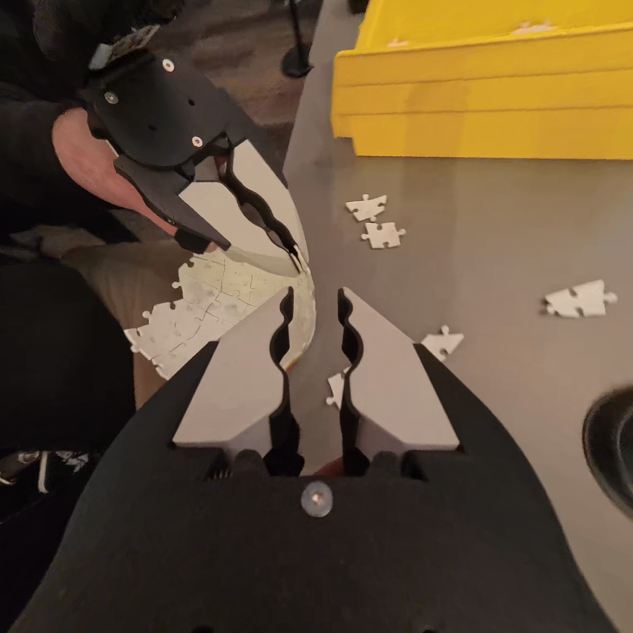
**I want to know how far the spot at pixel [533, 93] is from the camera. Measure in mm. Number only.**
196

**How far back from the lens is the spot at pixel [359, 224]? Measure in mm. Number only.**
269

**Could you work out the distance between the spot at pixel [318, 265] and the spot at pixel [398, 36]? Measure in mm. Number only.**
322

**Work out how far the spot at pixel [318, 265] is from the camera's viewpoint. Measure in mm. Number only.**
265

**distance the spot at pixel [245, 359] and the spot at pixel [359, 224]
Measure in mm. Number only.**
223

